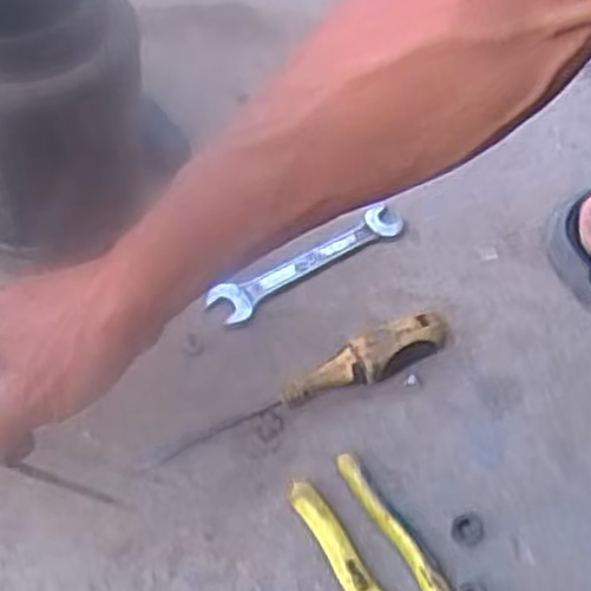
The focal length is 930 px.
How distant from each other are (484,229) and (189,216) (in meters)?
0.314

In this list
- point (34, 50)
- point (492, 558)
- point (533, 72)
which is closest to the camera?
point (533, 72)

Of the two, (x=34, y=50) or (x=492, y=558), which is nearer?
(x=34, y=50)

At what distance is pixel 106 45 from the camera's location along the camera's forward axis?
0.533m

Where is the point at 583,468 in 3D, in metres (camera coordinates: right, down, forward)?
(0.183, 0.111, 0.599)

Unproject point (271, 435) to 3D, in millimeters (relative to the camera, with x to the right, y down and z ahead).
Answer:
(-16, 90, 588)

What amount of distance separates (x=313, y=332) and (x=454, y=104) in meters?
0.261

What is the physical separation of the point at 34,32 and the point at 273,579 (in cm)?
34.1

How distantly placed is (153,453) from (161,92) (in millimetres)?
286

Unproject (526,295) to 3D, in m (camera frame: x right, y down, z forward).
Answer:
(0.160, 0.001, 0.653)

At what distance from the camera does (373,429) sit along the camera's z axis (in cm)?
59.6

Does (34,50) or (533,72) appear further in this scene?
(34,50)

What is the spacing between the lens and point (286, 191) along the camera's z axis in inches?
16.30

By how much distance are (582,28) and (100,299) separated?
9.24 inches

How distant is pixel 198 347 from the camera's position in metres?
0.609

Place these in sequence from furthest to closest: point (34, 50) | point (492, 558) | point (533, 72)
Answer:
point (492, 558)
point (34, 50)
point (533, 72)

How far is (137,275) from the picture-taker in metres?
0.420

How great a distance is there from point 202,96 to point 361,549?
362 millimetres

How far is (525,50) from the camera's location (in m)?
0.381

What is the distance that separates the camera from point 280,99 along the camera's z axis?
40.7 centimetres

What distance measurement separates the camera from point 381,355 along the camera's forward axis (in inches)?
23.43

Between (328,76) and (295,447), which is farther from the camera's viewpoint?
(295,447)

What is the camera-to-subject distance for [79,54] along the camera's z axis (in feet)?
1.710
